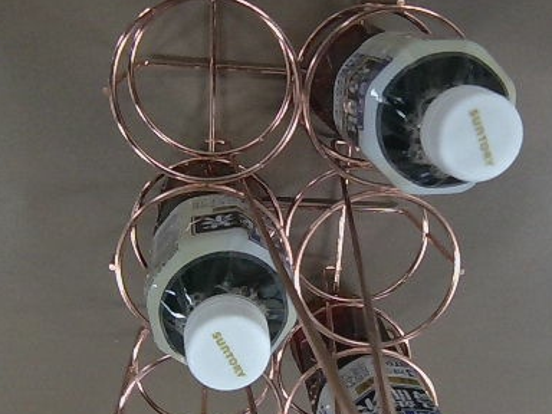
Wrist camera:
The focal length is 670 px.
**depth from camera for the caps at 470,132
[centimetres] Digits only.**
23.5

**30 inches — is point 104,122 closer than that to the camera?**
Yes.

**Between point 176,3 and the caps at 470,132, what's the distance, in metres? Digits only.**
0.228

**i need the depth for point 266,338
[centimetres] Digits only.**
25.8

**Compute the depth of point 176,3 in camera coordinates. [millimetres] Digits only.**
400

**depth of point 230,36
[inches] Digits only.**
16.1

